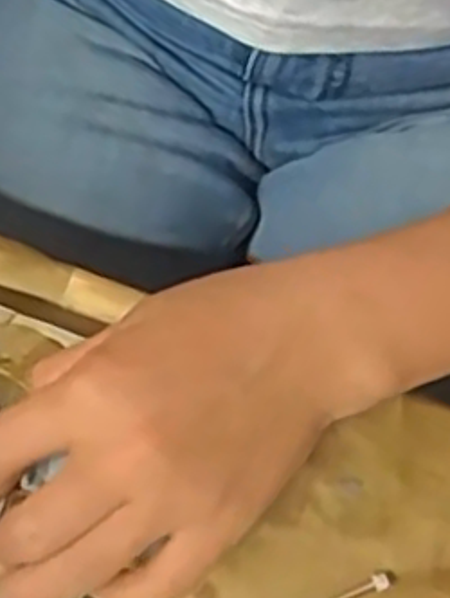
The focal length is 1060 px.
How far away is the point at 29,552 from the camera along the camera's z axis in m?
0.29

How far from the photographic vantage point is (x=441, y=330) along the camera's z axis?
0.31 meters

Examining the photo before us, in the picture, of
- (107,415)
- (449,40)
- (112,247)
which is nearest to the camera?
(107,415)

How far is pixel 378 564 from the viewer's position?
0.37 m

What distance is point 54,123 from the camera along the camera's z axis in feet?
1.54

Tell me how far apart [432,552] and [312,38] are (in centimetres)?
20.2

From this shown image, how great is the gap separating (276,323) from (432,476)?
110 mm

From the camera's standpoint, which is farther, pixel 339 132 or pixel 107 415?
pixel 339 132

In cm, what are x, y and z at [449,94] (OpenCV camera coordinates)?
(10.0, -9.2, 47.2)

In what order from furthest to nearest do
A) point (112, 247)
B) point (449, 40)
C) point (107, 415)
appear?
point (112, 247)
point (449, 40)
point (107, 415)

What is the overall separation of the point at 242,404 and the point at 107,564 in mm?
60

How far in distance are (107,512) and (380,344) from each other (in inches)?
3.59

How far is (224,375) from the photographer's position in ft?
0.98

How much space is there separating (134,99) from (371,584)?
0.778 feet

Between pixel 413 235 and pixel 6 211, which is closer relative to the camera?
pixel 413 235

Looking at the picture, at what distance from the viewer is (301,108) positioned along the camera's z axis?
471 mm

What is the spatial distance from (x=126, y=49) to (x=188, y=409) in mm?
243

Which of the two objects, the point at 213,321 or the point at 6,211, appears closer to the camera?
the point at 213,321

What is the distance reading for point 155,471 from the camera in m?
0.29

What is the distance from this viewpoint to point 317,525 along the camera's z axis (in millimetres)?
373

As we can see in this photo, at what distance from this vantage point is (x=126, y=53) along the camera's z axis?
0.48 meters

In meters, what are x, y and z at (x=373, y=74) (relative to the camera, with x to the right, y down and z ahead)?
(0.063, -0.096, 0.447)

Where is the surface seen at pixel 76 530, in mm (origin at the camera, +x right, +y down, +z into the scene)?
(-41, 64, 298)
